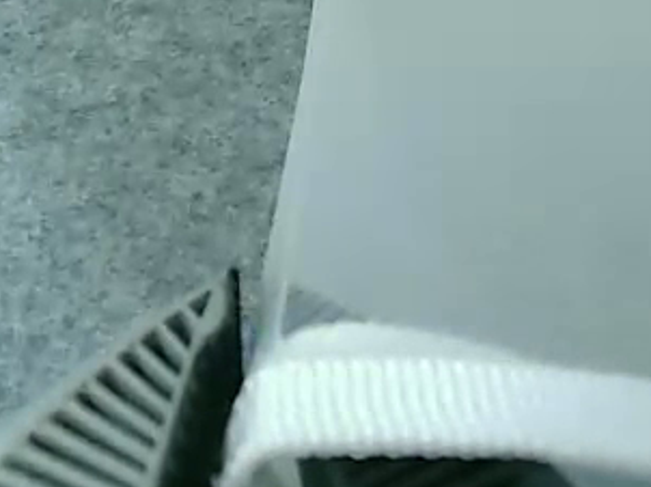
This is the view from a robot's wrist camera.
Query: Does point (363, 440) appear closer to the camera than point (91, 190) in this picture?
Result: Yes
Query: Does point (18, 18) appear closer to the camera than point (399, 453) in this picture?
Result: No
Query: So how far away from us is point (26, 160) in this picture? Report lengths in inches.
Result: 10 inches
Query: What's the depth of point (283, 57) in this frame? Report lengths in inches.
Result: 11 inches
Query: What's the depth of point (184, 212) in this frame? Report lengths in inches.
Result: 10 inches
